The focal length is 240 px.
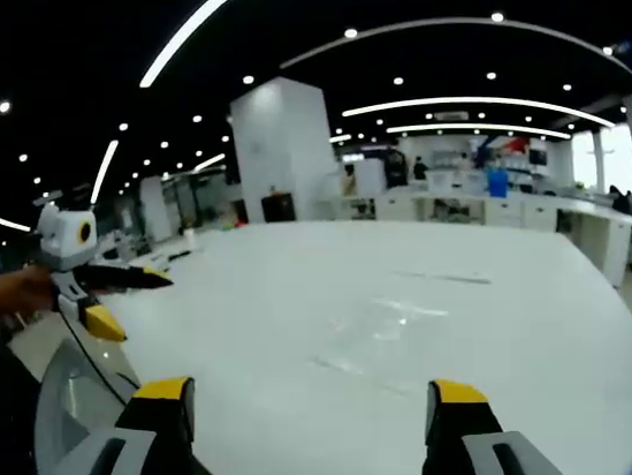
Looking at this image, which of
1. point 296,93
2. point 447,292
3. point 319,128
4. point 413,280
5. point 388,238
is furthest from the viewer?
point 319,128

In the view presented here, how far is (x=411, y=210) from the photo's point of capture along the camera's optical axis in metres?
2.454

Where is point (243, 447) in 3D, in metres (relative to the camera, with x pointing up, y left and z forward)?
(-0.233, 0.081, 0.187)

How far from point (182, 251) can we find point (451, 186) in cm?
254.0

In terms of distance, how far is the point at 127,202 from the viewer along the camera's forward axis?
411.4cm

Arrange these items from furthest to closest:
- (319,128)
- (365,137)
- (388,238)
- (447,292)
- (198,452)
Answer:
(365,137) > (319,128) > (388,238) > (447,292) > (198,452)

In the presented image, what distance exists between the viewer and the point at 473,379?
23.2cm

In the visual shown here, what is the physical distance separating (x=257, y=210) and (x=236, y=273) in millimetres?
2642

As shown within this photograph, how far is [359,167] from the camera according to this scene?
8.827 feet

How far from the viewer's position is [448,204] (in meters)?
4.330

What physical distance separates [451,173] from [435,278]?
6.857 ft

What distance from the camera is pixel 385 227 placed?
1.107 metres

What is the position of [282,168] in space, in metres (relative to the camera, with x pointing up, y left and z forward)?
(0.864, 0.411, 2.953)

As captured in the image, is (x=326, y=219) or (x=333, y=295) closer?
(x=333, y=295)

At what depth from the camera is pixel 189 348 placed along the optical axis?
0.382 meters

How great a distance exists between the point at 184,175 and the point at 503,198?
19.370 feet

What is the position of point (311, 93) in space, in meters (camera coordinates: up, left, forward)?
(2.109, 0.051, 3.123)

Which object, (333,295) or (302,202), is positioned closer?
(333,295)

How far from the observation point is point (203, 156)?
515.0 centimetres

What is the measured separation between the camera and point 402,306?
0.448 meters

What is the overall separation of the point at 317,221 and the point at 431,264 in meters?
0.883

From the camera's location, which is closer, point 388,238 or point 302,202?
point 388,238

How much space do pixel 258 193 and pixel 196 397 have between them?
314.2 cm
